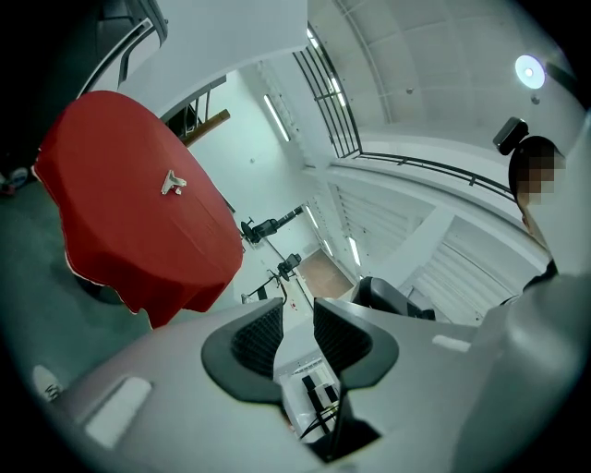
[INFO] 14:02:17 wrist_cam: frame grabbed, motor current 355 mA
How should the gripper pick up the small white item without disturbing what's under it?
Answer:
Close the jaws gently around its raised part and lift straight up, so the cloth beneath isn't pinched or dragged.
At what distance from the camera does the surface at column 279, row 115 appear? Use meters.
Answer:
Approximately 2.59 m
The surface at column 331, row 293 — depth? Use meters.
Answer:
Approximately 5.22 m
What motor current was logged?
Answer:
355 mA
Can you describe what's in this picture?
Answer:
A tilted wide-angle view past dark gripper jaws shows a table with a red cover and a small white object on it, in a bright indoor space with railings, strip lights, other equipment and a person at the right edge.
Judge whether the clip @ column 172, row 182 lies more than 0.67 m away from the camera.
Answer:
Nope
